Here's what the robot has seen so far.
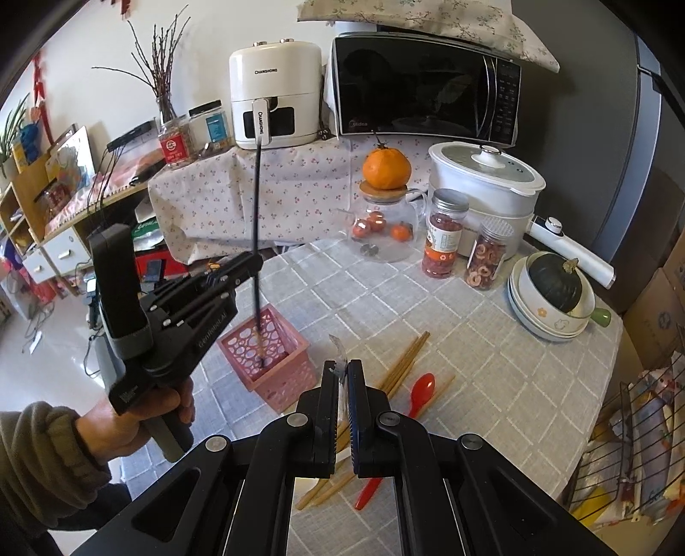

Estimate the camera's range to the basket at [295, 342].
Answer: about 27.2 centimeters
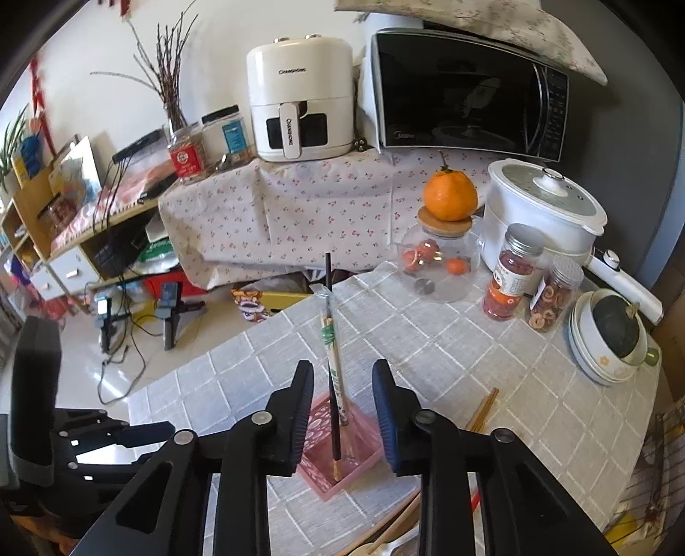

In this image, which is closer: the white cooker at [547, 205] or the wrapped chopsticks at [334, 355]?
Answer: the wrapped chopsticks
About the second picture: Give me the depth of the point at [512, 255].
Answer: about 29.1 centimeters
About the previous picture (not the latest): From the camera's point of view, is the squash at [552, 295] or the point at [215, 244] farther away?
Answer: the point at [215, 244]
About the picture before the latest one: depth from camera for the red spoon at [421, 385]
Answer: about 30.7 centimeters
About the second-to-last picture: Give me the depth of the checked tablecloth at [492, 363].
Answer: about 32.8 centimeters
